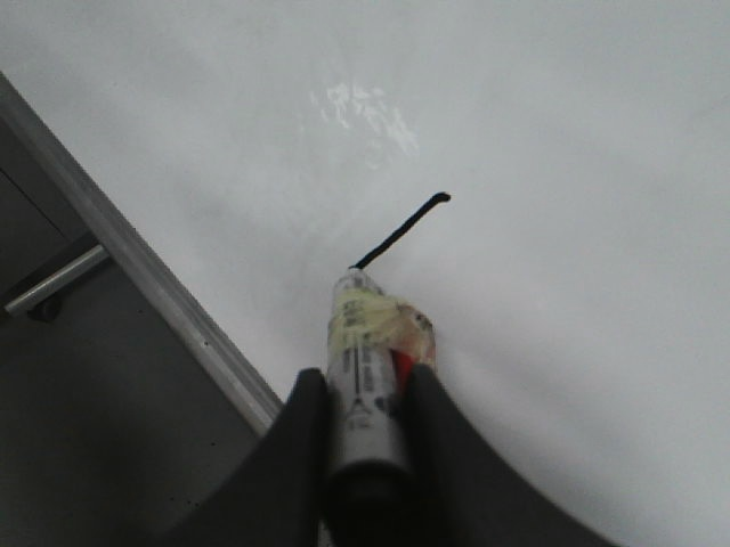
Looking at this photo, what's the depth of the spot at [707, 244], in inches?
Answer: 5.9
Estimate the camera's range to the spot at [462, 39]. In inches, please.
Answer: 7.2
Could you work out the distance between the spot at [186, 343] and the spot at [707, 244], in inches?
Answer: 8.1
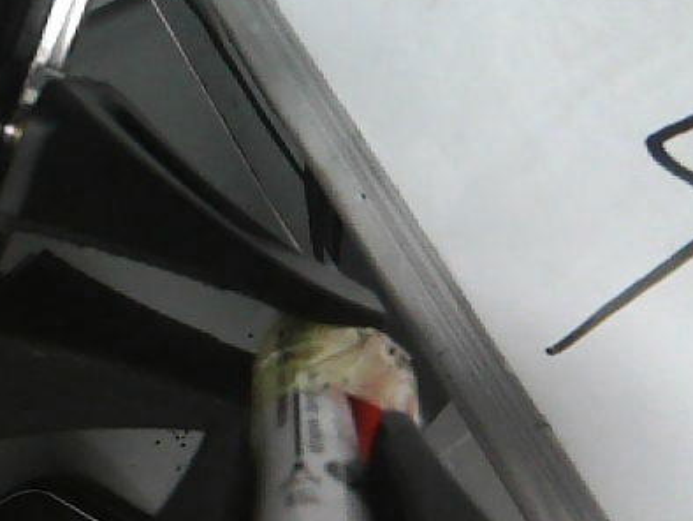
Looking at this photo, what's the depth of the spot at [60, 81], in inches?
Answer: 5.3
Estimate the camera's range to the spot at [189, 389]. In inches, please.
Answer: 5.8
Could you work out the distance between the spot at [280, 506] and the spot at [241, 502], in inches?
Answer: 0.2
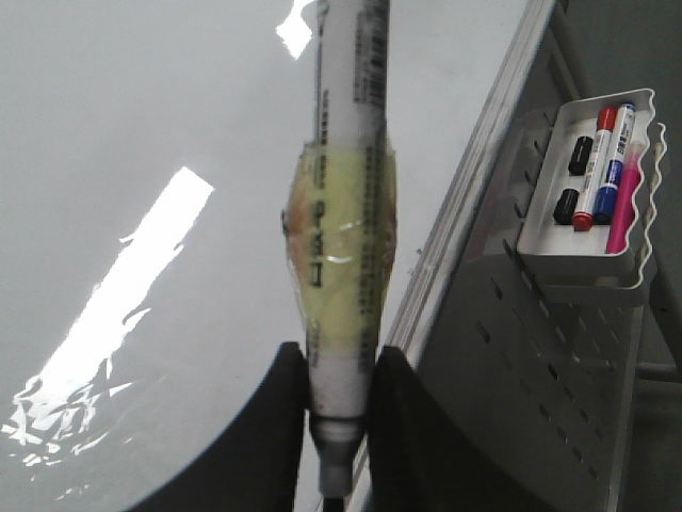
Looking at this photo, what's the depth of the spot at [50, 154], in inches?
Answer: 11.3
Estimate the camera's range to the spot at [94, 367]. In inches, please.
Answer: 9.3
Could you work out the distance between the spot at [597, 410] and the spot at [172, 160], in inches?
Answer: 20.7
